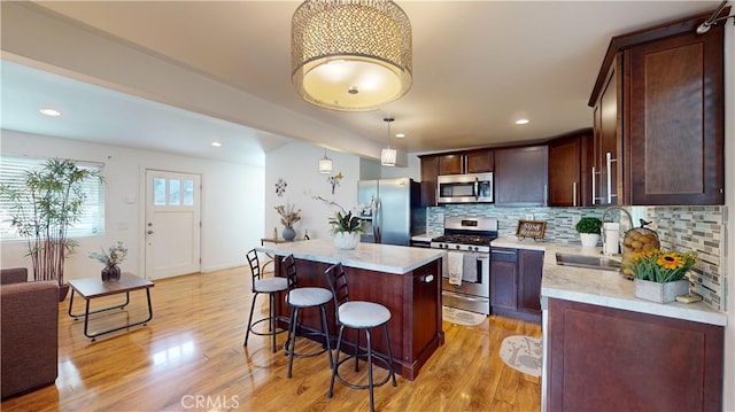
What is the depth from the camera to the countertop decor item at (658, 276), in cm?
146.3
